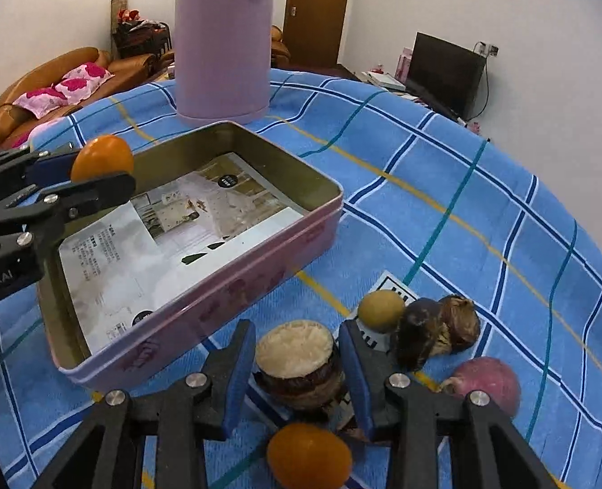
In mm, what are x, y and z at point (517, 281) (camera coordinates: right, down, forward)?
(208, 33, 204)

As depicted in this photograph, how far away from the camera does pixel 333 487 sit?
82 mm

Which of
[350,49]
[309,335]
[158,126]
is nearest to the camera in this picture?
[309,335]

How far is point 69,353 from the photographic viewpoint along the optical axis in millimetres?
107

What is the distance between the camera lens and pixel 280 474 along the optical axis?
3.46 inches

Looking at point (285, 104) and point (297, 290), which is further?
point (285, 104)

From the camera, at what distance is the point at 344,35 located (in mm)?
3191

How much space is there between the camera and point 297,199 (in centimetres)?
22.8

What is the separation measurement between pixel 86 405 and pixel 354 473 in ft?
0.518

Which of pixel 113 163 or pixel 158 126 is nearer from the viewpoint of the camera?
pixel 113 163

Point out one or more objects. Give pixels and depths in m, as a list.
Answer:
- purplish round fruit (487, 381): 0.104 m
- small yellow-brown round fruit (380, 309): 0.153 m

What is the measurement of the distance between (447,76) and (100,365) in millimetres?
1996

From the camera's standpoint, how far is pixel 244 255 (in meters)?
0.135

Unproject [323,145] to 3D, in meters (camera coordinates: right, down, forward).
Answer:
(0.027, -0.117, 0.313)

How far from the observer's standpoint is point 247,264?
0.461ft

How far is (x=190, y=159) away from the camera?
24.0cm

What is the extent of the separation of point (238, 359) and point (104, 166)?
11.6cm

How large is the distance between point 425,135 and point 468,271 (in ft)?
0.561
